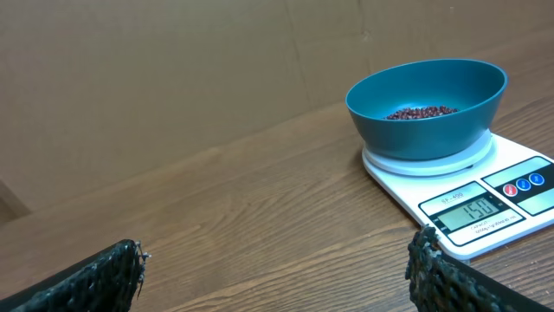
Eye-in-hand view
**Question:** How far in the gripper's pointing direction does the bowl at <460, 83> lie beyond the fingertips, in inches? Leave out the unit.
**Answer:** 11.4

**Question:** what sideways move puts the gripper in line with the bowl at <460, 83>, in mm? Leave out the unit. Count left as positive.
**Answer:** -233

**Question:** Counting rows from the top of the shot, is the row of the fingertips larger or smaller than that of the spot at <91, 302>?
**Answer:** smaller

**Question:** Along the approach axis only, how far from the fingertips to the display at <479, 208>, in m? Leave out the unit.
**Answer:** 0.143

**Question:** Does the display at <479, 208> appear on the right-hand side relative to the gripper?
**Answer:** yep

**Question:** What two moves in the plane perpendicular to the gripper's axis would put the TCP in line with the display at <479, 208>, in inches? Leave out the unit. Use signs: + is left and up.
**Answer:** -7.5, -3.4

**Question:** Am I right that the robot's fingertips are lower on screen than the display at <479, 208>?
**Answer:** yep

